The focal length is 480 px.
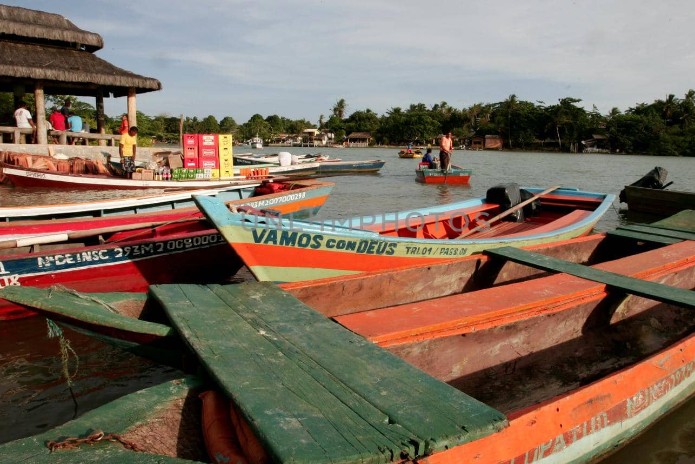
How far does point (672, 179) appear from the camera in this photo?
2694 cm

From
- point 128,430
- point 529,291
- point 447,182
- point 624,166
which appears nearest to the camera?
point 128,430

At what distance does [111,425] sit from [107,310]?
1287mm

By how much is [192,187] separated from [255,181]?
148 centimetres

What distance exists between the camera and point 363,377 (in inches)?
99.0

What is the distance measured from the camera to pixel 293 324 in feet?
10.4

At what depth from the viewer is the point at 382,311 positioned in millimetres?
3582

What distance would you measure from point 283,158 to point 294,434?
21.3m

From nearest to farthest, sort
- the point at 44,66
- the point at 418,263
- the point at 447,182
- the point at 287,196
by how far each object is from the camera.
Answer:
the point at 418,263 < the point at 287,196 < the point at 44,66 < the point at 447,182

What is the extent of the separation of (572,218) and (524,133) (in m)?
71.8

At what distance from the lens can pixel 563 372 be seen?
410cm

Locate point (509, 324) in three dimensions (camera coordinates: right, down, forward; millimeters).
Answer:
(1243, 709, 3661)

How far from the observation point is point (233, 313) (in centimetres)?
331

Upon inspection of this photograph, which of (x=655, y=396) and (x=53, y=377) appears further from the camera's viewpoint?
(x=53, y=377)

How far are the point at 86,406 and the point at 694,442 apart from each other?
4622mm

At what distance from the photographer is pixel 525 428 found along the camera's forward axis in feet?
7.68

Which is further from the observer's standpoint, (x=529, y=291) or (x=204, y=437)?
(x=529, y=291)

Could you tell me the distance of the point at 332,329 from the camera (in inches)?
121

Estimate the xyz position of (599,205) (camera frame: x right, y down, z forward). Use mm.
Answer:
(4431, -463, 8296)

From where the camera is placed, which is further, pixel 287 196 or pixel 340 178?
pixel 340 178

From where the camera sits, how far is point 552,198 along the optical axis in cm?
933

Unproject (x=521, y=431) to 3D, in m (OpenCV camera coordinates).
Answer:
(0.84, 0.96, 2.33)

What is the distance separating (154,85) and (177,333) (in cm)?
1531
